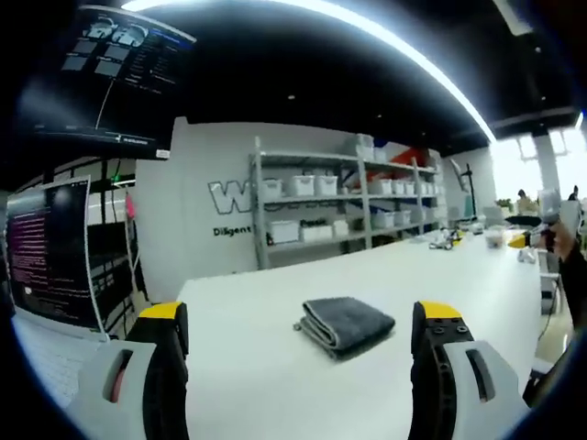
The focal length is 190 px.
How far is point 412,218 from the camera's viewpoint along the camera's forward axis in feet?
11.31

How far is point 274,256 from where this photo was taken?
2.79 meters

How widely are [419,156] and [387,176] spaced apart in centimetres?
175.6

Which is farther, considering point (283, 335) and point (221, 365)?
point (283, 335)

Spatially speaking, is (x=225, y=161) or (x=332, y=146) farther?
(x=332, y=146)

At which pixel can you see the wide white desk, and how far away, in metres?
[257,366], 0.303 metres

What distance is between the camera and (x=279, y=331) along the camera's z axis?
444 millimetres

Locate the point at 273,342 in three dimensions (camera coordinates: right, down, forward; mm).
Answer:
(-55, 291, 392)

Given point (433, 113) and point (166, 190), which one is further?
point (433, 113)

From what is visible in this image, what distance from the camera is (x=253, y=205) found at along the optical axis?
2.72 meters

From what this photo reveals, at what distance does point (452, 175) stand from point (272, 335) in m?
6.32

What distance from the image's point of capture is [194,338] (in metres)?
0.38

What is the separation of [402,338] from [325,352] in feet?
0.58

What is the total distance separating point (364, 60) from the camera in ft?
5.33

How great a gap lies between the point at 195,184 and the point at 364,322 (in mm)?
2665

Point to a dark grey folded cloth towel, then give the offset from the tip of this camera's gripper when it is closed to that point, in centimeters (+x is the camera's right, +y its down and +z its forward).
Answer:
(346, 323), offset (10.7, 16.9, 23.7)

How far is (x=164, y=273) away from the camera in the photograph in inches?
83.68

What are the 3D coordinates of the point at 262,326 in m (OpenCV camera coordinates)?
(-0.093, 0.293, 0.468)

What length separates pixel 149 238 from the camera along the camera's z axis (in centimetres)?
205.4
